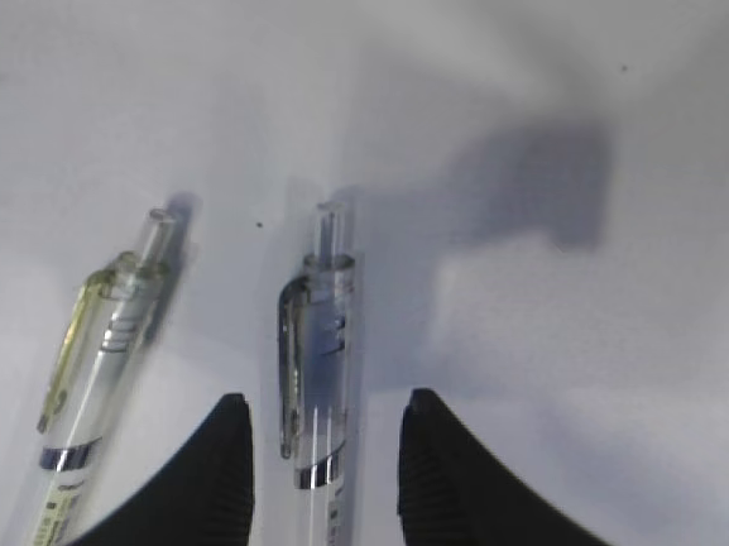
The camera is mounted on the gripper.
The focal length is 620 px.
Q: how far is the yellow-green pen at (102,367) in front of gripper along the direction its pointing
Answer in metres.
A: 0.013 metres
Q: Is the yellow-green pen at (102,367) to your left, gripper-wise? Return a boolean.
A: true
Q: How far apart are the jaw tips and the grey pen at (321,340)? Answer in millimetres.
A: 15 millimetres
